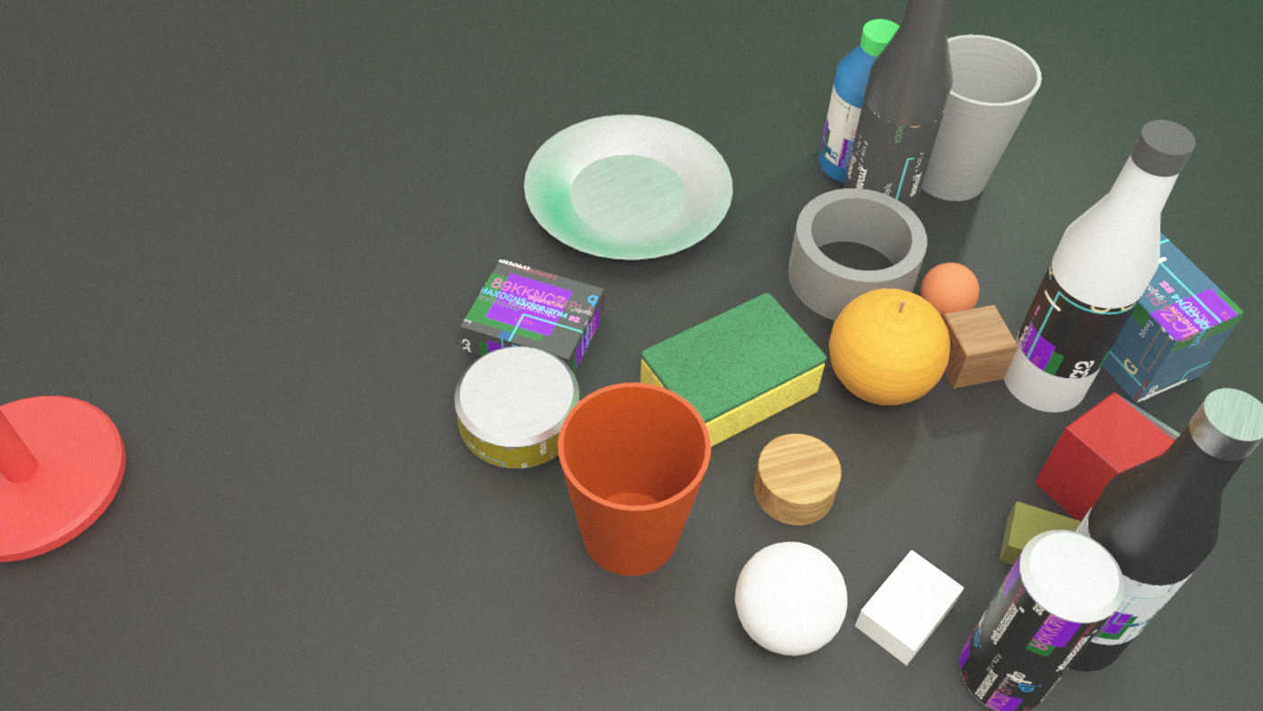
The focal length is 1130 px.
measured depth of the cube seen at x=978, y=346: 79.7 cm
deeper of the ball seen at x=791, y=598 and the spot at x=168, y=494: the spot at x=168, y=494
the block seen at x=1099, y=453 observed depth: 71.0 cm
the cup seen at x=633, y=468 camera distance: 74.2 cm
the spot at x=1096, y=254 depth from viewpoint: 70.1 cm
the spot at x=508, y=423 camera distance: 75.4 cm
